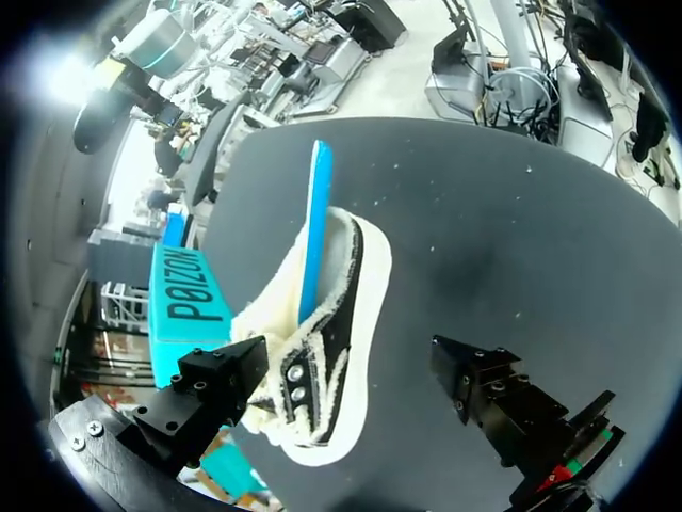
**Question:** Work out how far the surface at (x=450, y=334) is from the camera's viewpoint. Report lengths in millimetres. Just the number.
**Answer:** 151

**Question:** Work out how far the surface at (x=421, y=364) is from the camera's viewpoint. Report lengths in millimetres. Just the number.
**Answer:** 160

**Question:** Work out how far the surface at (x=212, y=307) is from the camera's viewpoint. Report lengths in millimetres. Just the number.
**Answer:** 355

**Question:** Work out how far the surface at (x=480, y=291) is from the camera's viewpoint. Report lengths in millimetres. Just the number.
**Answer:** 142

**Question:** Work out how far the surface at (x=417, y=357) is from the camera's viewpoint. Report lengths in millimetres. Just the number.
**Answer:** 163

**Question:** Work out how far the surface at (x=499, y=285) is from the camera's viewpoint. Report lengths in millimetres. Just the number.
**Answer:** 134

